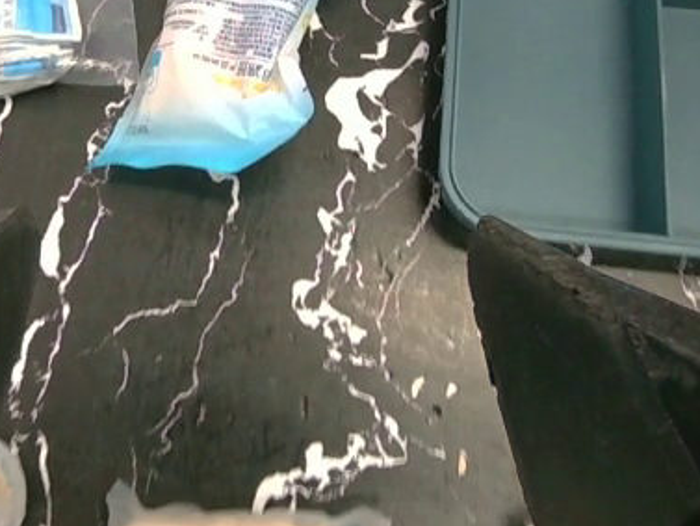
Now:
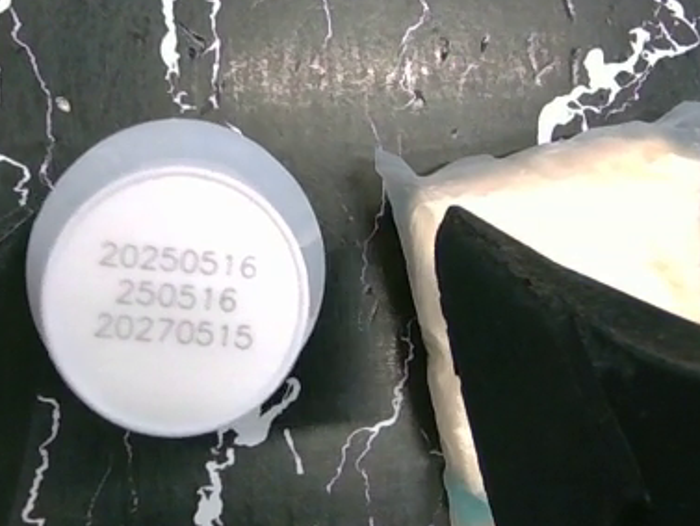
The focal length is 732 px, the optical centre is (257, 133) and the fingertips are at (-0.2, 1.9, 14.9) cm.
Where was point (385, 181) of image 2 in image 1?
[111, 509]
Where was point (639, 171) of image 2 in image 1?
out of view
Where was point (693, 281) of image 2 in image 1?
out of view
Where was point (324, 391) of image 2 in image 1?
out of view
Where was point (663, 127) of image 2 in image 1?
[331, 524]
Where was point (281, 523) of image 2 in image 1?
out of view
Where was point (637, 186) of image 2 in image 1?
out of view
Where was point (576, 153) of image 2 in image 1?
out of view
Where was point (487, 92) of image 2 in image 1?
[223, 456]
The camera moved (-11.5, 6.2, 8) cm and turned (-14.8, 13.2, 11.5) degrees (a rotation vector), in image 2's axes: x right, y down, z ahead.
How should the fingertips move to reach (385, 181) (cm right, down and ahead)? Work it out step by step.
Same point in image 1: (111, 509)
Lens distortion: small
With the camera's turn undone = (111, 509) rotated by (14.8, -13.2, -11.5) degrees = (8, 346)
Parallax in x = 8 - 385 = -377 px
Pixels from centre = 8 - 257 = -249 px
Depth = (focal length × move right - pixels from centre × move ahead) / parallax = (732 × (-11.5) - (-249) × 8) / (-377) = (-8418 - (-1992)) / (-377) = -6426 / (-377) = 17.0 cm
Right of the camera = (x - centre x) × depth / focal length = (385 - 257) × 17.0 / 732 = 3.0 cm
Down from the camera = (y - centre y) × depth / focal length = (181 - 133) × 17.0 / 732 = 1.1 cm
From the fingertips = (right, down, depth) - fingertips = (3.0, 1.1, 17.0) - (-0.2, 1.9, 14.9) = (3.2, -0.8, 2.1) cm
If I closed now, would that point be between the fingertips? no
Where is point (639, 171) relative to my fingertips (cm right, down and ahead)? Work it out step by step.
Same point in image 1: out of view, so can't triangulate
Depth by eye ≈ 16.9 cm
Right of the camera = (x - centre x) × depth / focal length = (639 - 257) × 16.9 / 732 = 8.8 cm
Down from the camera = (y - centre y) × depth / focal length = (171 - 133) × 16.9 / 732 = 0.9 cm
From the fingertips = (right, down, depth) - fingertips = (8.8, 0.9, 16.9) - (-0.2, 1.9, 14.9) = (9.0, -1.0, 2.0) cm
If I closed now, would that point be between the fingertips? no
